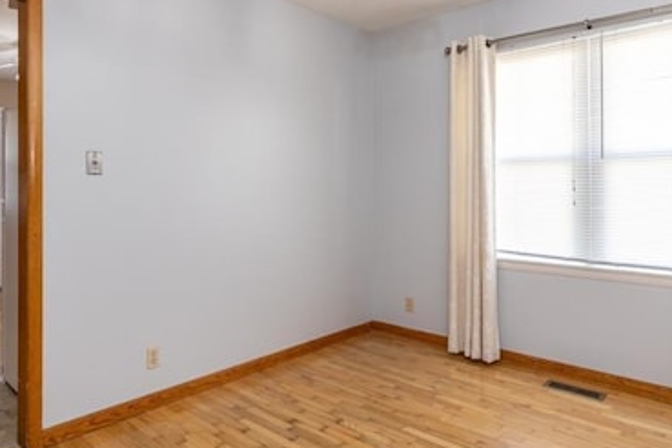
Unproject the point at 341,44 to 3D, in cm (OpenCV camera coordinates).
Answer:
(3, -153, 413)

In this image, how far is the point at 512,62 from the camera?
3.74m

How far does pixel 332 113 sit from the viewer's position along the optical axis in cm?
408

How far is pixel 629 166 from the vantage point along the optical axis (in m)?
3.33

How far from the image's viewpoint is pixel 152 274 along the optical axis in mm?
2794

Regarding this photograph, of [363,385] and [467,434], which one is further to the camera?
[363,385]

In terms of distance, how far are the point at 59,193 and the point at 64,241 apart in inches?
9.6

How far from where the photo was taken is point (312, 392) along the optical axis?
10.5 feet

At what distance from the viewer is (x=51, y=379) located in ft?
7.72

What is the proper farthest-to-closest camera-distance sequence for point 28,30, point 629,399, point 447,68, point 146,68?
point 447,68 > point 629,399 > point 146,68 > point 28,30

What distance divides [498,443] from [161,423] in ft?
5.71

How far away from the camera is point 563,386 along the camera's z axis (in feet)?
11.3

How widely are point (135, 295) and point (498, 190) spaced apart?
269 cm

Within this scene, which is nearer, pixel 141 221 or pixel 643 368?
pixel 141 221

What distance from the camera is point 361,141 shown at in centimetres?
438

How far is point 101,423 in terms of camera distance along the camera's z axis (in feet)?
8.40

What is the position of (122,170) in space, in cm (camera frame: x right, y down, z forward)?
(-120, -30, 261)

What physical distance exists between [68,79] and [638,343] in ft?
12.0

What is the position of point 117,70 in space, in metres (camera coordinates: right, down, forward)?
(-1.22, -0.86, 2.54)

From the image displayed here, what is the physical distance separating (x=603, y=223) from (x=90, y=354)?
3.22 m

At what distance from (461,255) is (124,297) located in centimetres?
243

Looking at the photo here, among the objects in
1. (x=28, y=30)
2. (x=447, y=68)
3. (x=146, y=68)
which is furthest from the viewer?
(x=447, y=68)

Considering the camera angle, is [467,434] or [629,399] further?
[629,399]
